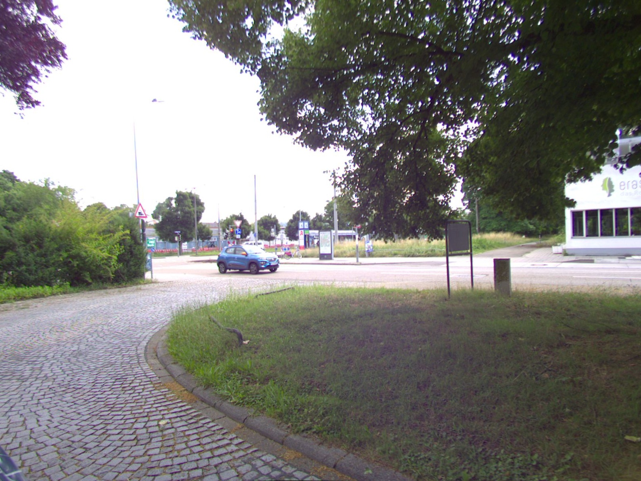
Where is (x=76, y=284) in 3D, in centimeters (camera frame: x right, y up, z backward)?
(-981, -173, -1556)

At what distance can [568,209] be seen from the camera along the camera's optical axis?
307 inches

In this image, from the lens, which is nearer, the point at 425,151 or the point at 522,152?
the point at 522,152

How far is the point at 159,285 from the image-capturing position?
18.4 meters

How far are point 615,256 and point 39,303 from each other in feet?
89.5

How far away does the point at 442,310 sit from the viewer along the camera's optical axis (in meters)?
8.03

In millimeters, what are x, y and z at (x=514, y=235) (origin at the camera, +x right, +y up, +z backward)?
(38068, 1028, -81140)

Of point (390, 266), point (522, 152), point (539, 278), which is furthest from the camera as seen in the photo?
point (390, 266)

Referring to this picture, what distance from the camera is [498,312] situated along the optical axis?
293 inches

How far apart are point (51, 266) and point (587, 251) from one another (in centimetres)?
2644

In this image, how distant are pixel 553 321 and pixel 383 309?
3.09m

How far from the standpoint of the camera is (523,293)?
29.4ft

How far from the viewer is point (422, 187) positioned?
9.25 metres

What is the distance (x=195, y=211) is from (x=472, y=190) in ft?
232

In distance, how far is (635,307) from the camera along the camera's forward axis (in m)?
7.49

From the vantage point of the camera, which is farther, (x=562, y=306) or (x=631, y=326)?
(x=562, y=306)

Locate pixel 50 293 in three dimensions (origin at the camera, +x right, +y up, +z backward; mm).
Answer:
(-9823, -1882, -14026)

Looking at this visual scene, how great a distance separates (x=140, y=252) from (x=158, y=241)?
65.6 m

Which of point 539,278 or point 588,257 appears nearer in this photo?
point 539,278

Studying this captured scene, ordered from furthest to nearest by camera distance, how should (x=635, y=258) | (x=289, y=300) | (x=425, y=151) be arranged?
1. (x=635, y=258)
2. (x=289, y=300)
3. (x=425, y=151)

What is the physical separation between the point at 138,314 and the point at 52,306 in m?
4.47

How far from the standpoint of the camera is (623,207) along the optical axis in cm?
2249

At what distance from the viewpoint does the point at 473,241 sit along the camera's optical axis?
9.36 meters
